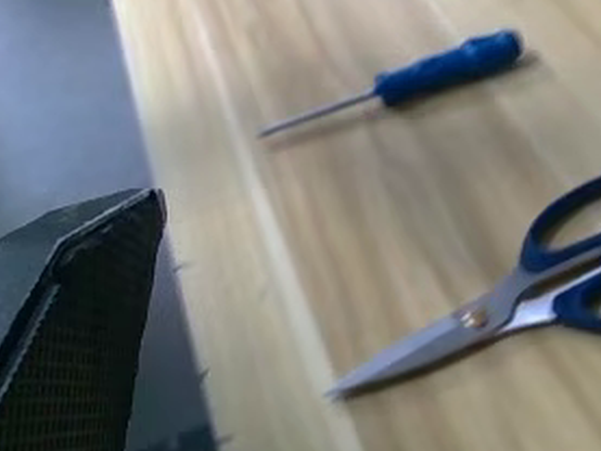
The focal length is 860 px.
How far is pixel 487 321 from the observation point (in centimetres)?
36.5

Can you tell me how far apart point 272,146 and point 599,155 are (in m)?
0.172

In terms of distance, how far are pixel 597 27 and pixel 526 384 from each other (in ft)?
0.797

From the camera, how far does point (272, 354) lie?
0.378 metres

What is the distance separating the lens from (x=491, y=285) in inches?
14.99

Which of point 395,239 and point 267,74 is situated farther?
point 267,74

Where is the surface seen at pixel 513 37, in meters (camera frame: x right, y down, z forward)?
(0.120, -0.107, 0.471)

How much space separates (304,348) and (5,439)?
31.3 centimetres

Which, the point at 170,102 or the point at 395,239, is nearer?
the point at 395,239

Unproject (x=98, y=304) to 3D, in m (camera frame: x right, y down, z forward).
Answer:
(-0.019, 0.007, 0.083)

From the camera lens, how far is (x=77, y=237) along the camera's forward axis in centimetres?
8.2

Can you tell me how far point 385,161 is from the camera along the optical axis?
1.456 ft

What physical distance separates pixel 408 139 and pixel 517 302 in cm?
12.1

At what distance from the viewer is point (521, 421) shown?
0.337 m

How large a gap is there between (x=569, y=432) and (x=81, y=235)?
0.942ft

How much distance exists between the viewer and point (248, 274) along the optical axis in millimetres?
409

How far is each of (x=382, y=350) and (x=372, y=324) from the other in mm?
15

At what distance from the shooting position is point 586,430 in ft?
1.079

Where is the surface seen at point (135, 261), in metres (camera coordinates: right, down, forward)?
(-0.017, 0.004, 0.094)

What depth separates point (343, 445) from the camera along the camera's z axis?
0.344m

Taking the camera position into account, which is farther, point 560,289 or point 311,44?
point 311,44
